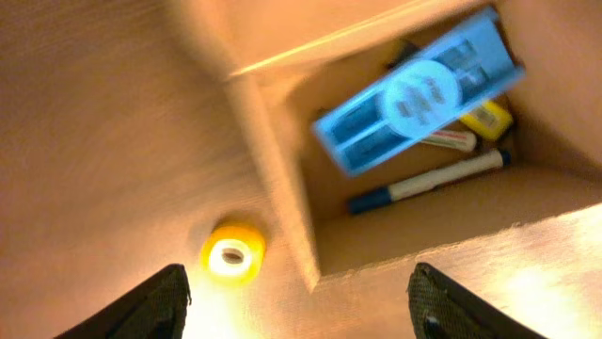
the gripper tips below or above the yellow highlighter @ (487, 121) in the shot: Below.
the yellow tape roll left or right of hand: Left.
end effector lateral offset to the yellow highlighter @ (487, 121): 14.8 cm to the right.
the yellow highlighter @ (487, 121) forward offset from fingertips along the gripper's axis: 16.4 cm.
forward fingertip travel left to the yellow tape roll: 14.9 cm.
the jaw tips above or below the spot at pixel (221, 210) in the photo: Below.
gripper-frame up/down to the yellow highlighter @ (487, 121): 0.1 cm up.
